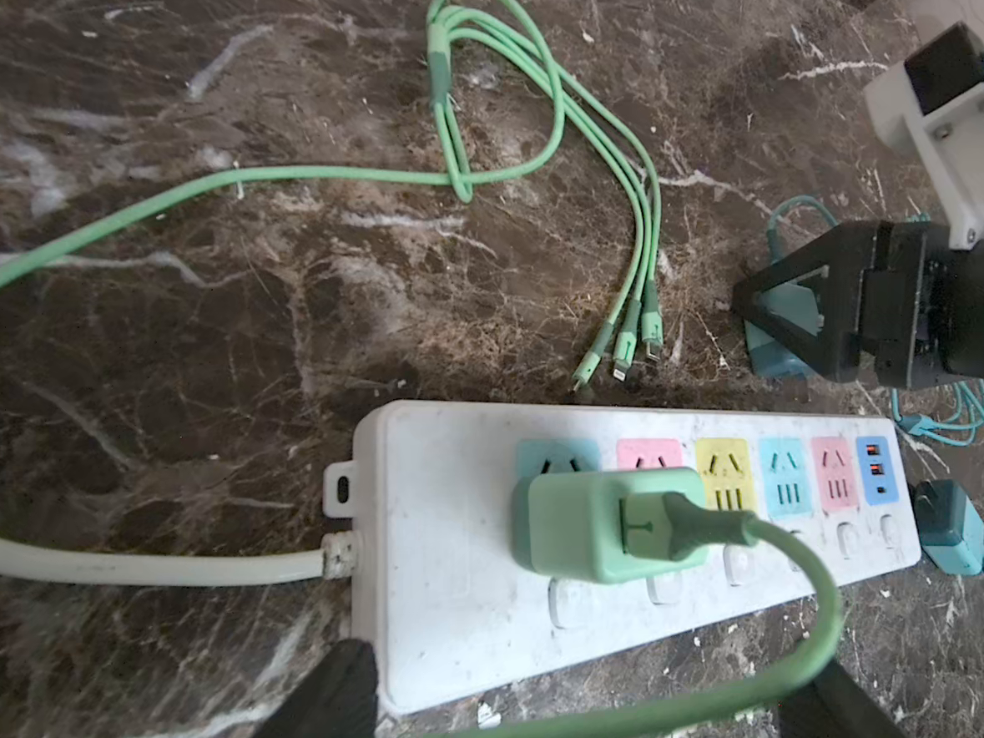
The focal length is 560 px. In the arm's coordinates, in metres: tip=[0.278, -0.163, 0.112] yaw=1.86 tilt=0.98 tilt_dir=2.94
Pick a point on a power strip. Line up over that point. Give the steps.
Power strip: at (451, 545)
Going straight down, the gripper lands at: (423, 633)
Gap right in the picture ~ 0.006 m
Gap up in the picture ~ 0.021 m
Picture right, in the arm's axes = (cos(yaw), sin(yaw)) = (cos(1.86), sin(1.86)) = (-0.285, 0.958)
Picture up, in the arm's axes = (-sin(yaw), cos(yaw)) = (-0.958, -0.285)
Move = gap right * picture right + gap up * picture up = 0.006 * (-0.285, 0.958) + 0.021 * (-0.958, -0.285) = (-0.022, 0.000) m
Target = tip + move = (0.278, -0.163) + (-0.022, 0.000) = (0.256, -0.163) m
Length of the move = sqrt((-0.022)**2 + 0.000**2) = 0.022 m
Lined up already (within 0.02 m)? 0.022 >= 0.02, so no
